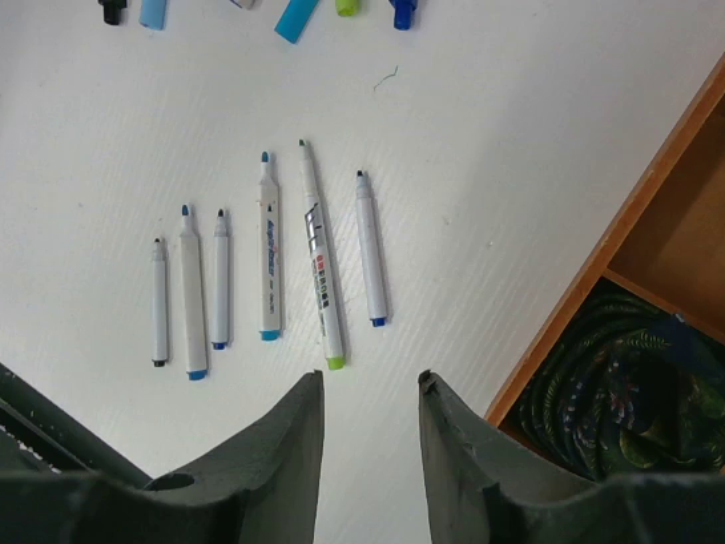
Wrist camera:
The pen located at [317, 238] — left of the gripper or not?
A) No B) Yes
Answer: B
How close are the fingertips to the dark patterned cloth located at [633, 393], distance-wise?
A) 67 mm B) 107 mm
Answer: B
How much does the wrist need to advance for the fingertips to be even with the pen located at [317, 238]?
A) 141 mm B) 219 mm
Answer: A
Along the gripper's pointing direction, how far is the fingertip plane from the blue cap located at [152, 19]?
A) 64 mm B) 129 mm C) 529 mm D) 262 mm
Answer: D
need to line the fingers up with the blue cap located at [152, 19], which way, left or right?
A) right B) left
Answer: B
